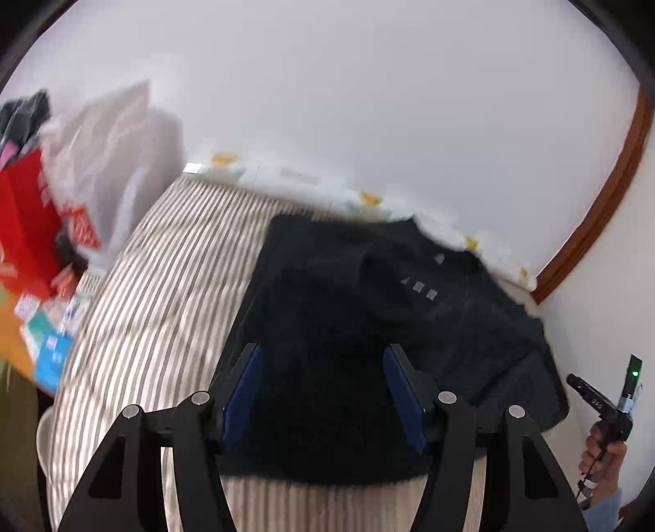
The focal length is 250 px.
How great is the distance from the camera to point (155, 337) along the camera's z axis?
0.185 m

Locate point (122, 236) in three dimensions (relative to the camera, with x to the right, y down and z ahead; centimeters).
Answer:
(-32.4, -7.7, 30.6)

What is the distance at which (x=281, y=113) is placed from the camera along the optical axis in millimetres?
314

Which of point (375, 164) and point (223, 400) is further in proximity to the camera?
point (375, 164)

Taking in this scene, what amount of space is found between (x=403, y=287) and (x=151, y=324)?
10.91 inches

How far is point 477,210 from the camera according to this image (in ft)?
1.444

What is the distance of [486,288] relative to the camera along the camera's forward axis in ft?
1.328

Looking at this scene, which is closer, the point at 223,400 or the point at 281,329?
the point at 223,400

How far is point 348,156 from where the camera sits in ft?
1.213

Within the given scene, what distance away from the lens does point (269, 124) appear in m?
0.324

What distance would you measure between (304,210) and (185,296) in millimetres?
228

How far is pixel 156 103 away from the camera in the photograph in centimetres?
26.3

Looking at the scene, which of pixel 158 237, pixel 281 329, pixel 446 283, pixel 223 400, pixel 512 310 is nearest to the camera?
pixel 223 400

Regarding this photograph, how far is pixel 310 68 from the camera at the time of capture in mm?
263

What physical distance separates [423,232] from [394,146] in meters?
0.150

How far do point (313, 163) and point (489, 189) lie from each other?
13.88 inches

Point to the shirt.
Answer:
(369, 327)

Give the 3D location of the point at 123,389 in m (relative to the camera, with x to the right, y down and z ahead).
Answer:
(-0.162, 0.086, 0.143)
